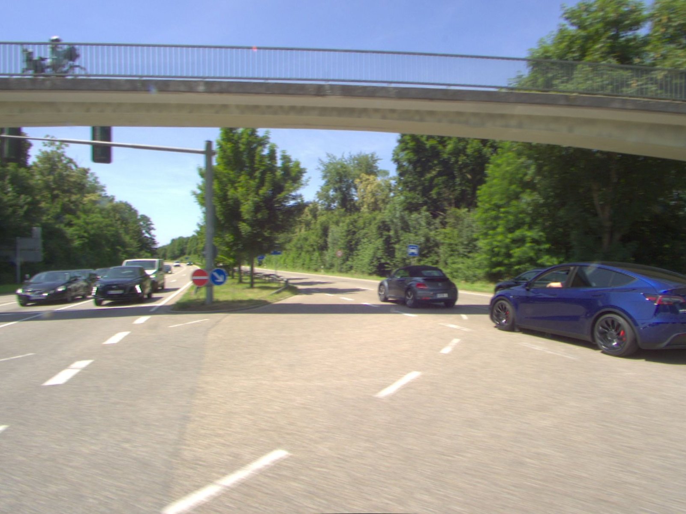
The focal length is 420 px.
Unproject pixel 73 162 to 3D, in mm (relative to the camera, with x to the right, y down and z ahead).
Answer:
(-45958, -15567, 74696)

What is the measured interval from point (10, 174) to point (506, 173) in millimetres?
47360

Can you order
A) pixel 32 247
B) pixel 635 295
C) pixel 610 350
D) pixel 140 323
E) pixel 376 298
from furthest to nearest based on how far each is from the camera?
pixel 32 247
pixel 376 298
pixel 140 323
pixel 610 350
pixel 635 295

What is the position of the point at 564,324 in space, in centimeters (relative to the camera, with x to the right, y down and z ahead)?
(437, 127, 805)

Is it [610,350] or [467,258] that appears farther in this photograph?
[467,258]

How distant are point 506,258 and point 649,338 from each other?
1939 centimetres

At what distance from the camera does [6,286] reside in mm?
31247

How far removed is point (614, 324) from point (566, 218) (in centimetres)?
1603

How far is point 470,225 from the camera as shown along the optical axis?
29393 mm

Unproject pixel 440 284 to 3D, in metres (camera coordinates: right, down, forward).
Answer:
(3.36, 0.92, 14.24)

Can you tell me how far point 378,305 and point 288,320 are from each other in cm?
539

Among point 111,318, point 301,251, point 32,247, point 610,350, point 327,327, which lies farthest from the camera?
point 301,251

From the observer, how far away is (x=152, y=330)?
9.66 meters

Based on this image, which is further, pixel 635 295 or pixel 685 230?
pixel 685 230

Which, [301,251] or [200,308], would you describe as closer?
[200,308]

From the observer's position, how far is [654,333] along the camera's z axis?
6.36 meters

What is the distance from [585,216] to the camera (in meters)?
19.3

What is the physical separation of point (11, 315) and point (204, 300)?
6.03 m

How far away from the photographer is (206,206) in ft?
75.2

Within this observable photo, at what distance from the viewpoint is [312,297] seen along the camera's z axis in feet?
64.5

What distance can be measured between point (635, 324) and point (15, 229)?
48.5m

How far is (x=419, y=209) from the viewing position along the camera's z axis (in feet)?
117

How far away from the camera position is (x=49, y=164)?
62.4m
